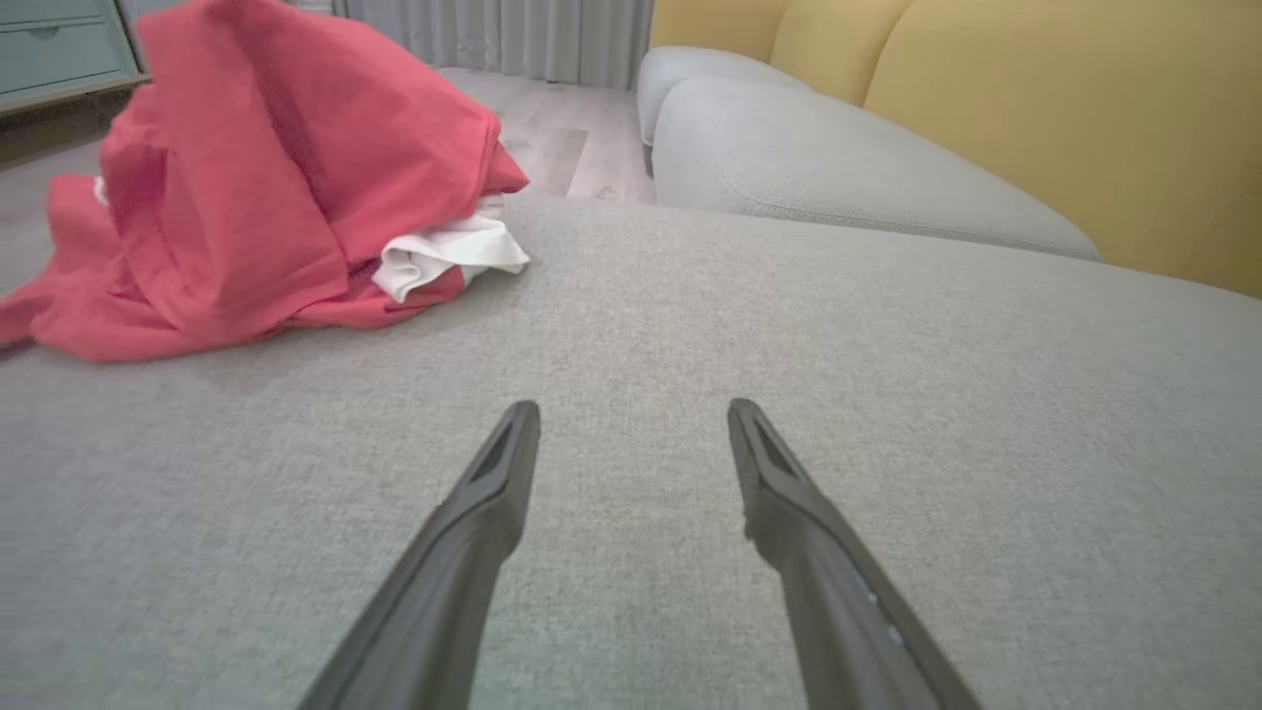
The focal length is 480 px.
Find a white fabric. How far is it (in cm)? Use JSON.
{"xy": [470, 243], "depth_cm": 22.3}
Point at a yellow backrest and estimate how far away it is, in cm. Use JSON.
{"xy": [1092, 95], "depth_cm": 72.3}
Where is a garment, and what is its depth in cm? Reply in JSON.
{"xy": [300, 149], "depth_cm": 20.4}
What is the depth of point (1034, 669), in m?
0.135
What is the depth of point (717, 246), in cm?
32.5
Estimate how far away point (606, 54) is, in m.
3.255
